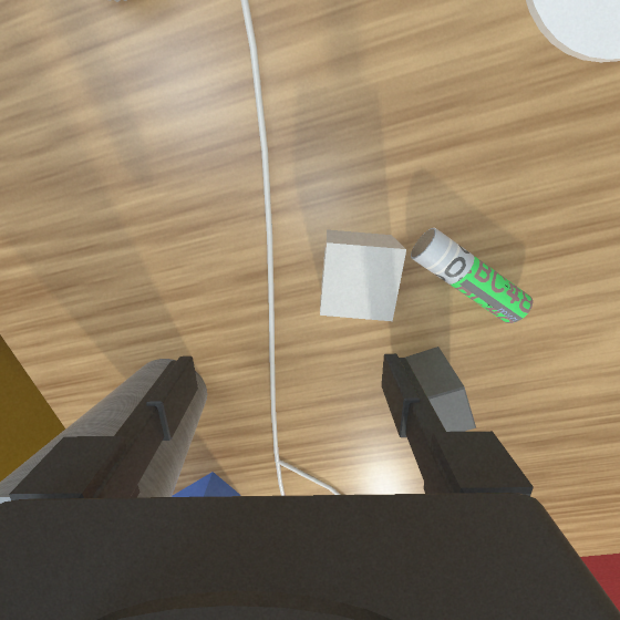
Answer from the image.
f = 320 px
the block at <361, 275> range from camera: 143 mm.
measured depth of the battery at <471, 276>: 157 mm.
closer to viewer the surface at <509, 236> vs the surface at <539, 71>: The surface at <539, 71>.
